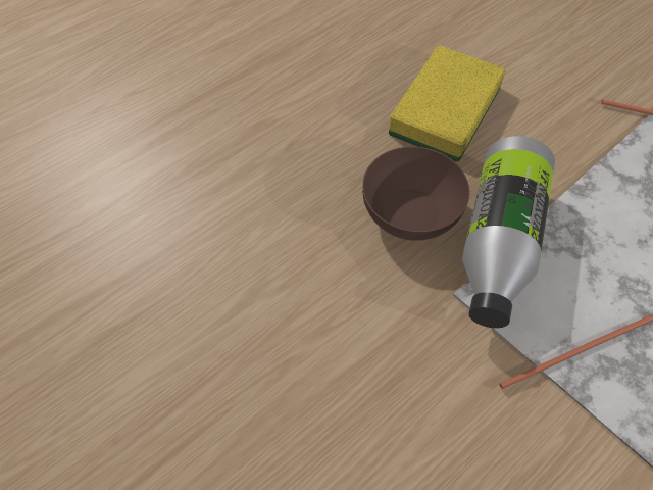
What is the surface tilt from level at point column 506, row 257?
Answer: 27°
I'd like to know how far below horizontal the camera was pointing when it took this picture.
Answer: 58°
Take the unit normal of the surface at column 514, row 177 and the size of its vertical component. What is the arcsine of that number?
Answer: 79°
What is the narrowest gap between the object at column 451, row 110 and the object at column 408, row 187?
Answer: 3.0 cm
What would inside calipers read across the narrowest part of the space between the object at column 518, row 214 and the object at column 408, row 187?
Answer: 0.6 cm
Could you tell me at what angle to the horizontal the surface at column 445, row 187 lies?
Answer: 52°
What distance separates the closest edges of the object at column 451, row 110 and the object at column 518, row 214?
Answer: 2.3 cm
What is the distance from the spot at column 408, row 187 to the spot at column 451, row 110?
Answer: 8.7 cm
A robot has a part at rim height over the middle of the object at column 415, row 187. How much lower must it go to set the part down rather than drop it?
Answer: 3.5 cm
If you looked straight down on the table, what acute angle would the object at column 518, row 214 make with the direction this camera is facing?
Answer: 17°
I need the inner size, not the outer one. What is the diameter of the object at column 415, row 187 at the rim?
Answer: 8.7 cm
